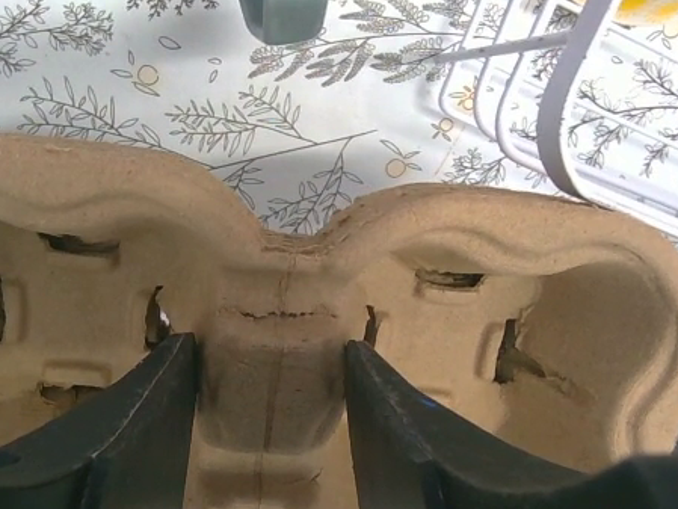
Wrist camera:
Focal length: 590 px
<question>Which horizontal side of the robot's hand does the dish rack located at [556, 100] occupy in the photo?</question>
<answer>right</answer>
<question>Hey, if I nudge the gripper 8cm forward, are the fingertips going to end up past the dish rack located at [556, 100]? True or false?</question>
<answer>true</answer>
